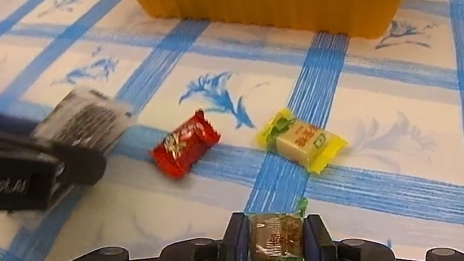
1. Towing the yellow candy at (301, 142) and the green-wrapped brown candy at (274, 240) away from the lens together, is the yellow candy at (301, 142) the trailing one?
no
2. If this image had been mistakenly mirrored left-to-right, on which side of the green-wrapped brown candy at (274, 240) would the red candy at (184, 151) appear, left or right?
right
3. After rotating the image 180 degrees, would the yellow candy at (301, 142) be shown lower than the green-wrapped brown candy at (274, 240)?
yes
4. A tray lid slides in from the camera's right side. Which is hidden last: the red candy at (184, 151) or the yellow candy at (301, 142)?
the red candy
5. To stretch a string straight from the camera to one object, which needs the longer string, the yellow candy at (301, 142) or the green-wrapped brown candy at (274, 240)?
the yellow candy
